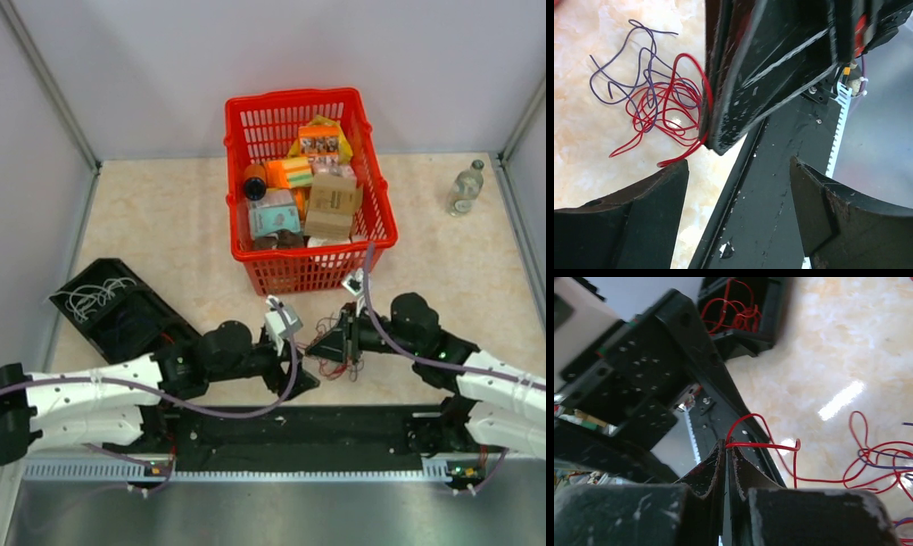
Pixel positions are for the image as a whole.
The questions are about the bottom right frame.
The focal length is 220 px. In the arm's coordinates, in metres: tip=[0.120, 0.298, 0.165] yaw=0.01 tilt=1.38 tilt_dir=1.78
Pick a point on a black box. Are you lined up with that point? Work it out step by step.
Black box: pixel (739, 311)
Going straight down, the gripper lands at: (824, 471)
Gap right in the image ≈ -0.094 m
Gap up in the image ≈ 0.302 m
Image right, in the arm's axes = (cos(yaw), sin(yaw)) = (cos(0.01), sin(0.01)) = (1.000, 0.010)
Image up, in the arm's axes = (-sin(yaw), cos(yaw)) = (-0.010, 1.000)
Move = gap right × image right + gap up × image up = -0.094 × (1.000, 0.010) + 0.302 × (-0.010, 1.000) = (-0.097, 0.301) m
Goal = tip + move = (0.120, 0.298) + (-0.097, 0.301) = (0.023, 0.599) m
Distance to move = √((-0.097)² + 0.301²) = 0.316 m
Lined up (within 0.02 m)? 0.316 ≥ 0.02, so no
